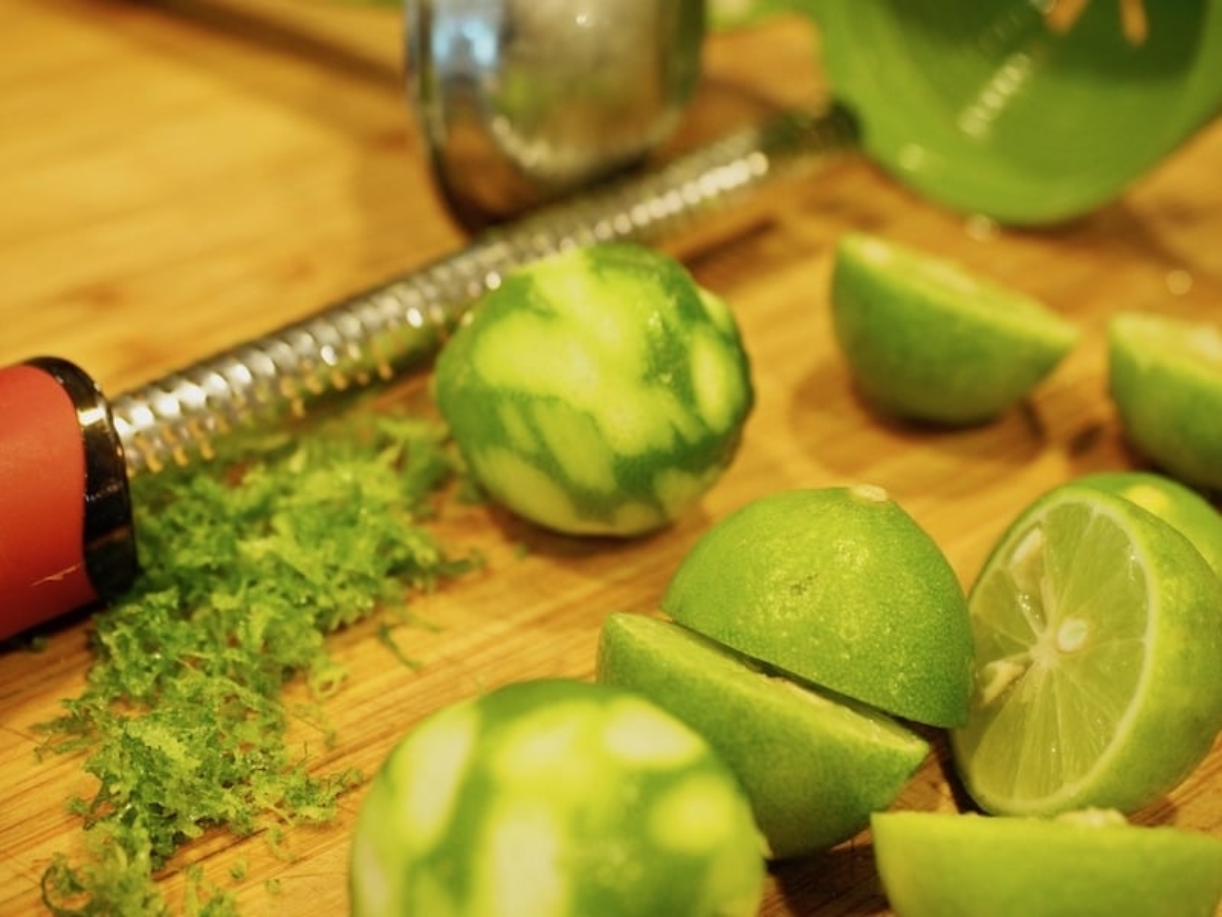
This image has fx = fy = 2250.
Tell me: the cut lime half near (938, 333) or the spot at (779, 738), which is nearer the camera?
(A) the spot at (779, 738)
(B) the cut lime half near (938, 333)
(A)
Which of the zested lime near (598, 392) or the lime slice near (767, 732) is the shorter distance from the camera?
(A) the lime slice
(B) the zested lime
(A)
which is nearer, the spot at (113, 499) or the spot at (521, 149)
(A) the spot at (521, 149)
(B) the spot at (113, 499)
(B)
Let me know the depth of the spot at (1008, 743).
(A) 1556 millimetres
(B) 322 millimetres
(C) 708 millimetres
(B)
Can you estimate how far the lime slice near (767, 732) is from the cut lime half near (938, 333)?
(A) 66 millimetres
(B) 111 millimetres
(B)
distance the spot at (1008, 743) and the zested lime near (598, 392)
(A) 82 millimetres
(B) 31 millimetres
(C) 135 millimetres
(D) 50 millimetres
(A)
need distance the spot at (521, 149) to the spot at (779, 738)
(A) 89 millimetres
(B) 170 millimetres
(B)
